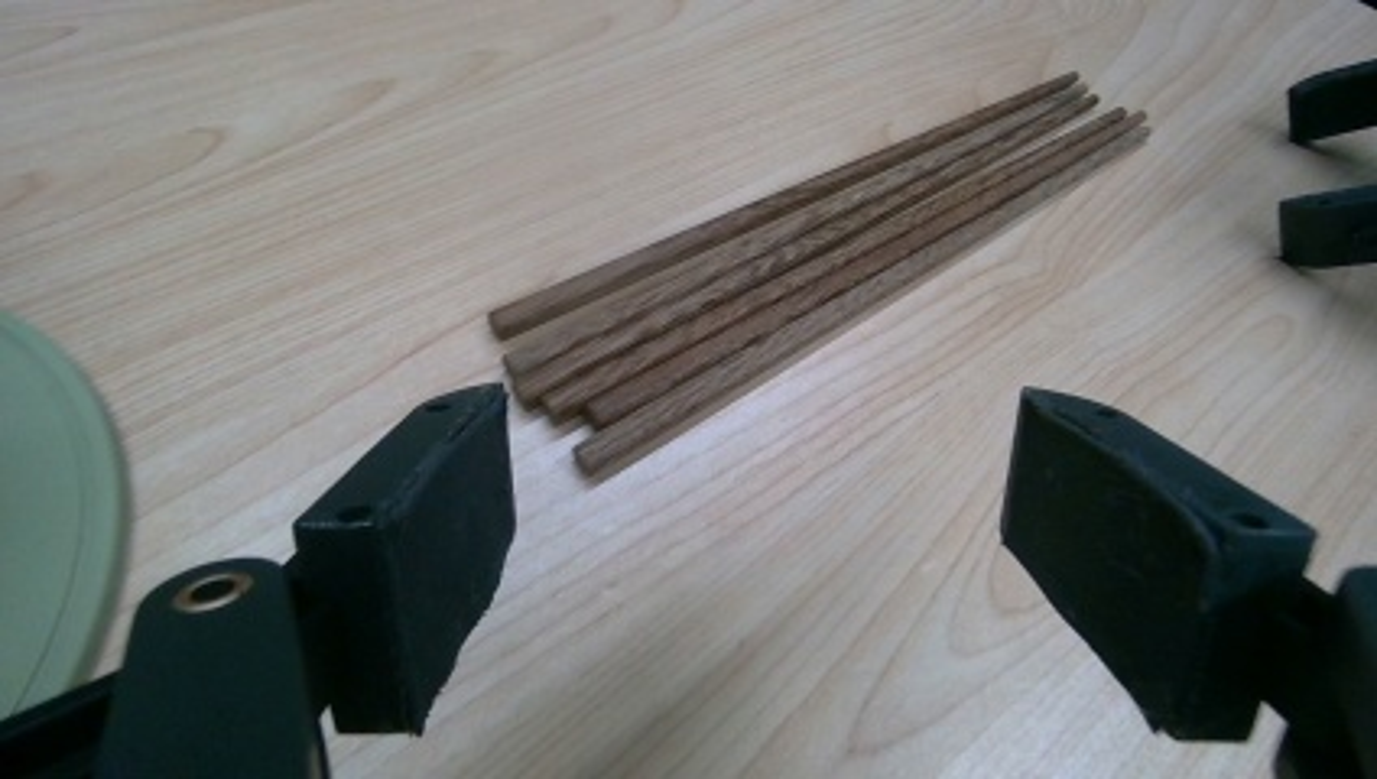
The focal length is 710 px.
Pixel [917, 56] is zero centimetres above the work surface.
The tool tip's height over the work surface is five centimetres.
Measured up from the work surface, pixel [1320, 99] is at two centimetres.
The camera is fourteen centimetres above the work surface.
